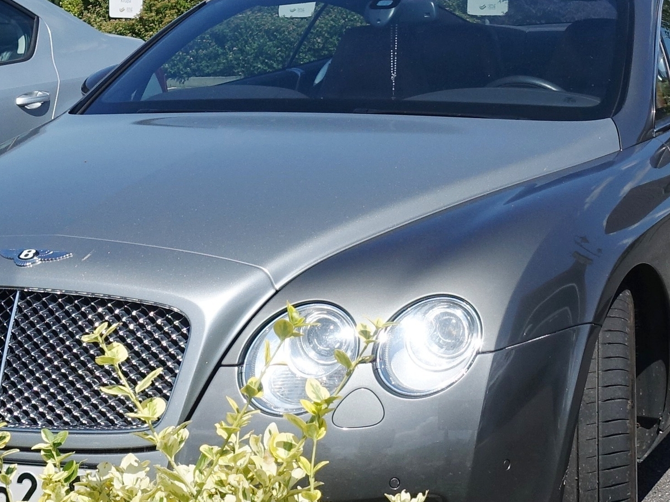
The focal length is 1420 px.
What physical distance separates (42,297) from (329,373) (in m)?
0.62

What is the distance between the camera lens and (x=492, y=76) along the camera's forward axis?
4093mm

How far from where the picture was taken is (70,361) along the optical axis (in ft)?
9.27

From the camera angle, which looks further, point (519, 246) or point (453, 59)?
point (453, 59)

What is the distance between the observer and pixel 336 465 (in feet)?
8.85

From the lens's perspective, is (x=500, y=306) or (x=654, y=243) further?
(x=654, y=243)

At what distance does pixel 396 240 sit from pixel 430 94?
117 cm

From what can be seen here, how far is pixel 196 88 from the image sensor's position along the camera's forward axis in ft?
14.4

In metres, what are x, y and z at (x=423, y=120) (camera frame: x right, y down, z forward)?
(0.24, -0.35, 3.86)

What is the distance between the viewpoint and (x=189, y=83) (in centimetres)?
445

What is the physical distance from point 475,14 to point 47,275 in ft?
6.12

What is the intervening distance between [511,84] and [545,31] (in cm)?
28

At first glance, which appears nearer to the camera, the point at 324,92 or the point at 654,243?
the point at 654,243

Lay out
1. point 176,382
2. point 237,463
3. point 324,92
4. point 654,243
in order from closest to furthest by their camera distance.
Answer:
1. point 237,463
2. point 176,382
3. point 654,243
4. point 324,92

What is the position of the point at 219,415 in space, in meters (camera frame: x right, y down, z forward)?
(-0.22, 0.32, 2.73)

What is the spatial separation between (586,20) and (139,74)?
1.42m

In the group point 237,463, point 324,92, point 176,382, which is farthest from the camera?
point 324,92

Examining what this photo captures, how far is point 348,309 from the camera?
281 cm

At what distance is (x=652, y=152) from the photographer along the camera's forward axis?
376 centimetres

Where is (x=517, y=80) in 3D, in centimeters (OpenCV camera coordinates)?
(52, -48, 405)

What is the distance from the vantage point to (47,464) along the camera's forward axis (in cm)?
194

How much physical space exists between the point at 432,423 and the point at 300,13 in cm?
220

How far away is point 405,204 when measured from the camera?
318 cm
